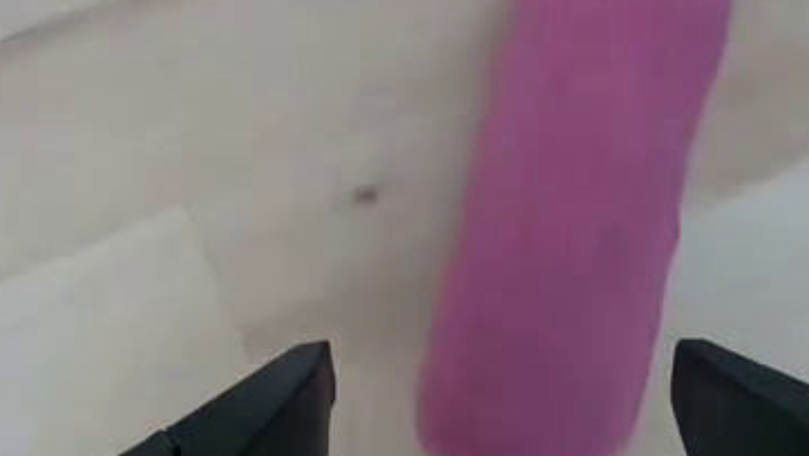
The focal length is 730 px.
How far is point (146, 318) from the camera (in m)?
0.151
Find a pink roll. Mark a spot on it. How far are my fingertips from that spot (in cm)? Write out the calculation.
Where the fingertips would meet: pixel (504, 364), depth: about 11.0 cm
Pink roll: pixel (577, 195), depth: about 14.5 cm
Ahead = object depth - fingertip depth = 14.5 - 11.0 = 3.5 cm
Right of the fingertips: about 1.8 cm
Down from the fingertips: about -2.8 cm
Total distance = sqrt(ahead^2 + right^2 + down^2) = sqrt(3.5^2 + 1.8^2 + (-2.8)^2) = 4.8 cm
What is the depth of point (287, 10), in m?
0.158
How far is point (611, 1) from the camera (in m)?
0.149
